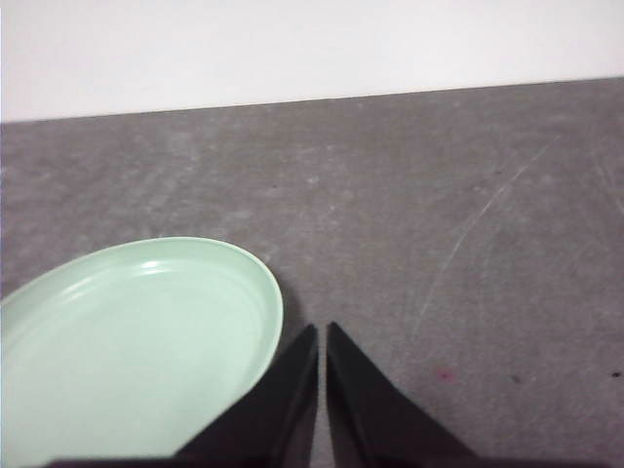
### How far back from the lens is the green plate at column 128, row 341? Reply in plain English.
That's 291 mm.

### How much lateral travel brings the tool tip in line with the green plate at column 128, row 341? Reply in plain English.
Roughly 127 mm left.

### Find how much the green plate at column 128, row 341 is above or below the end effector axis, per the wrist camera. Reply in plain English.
Moving 100 mm down aligns it.

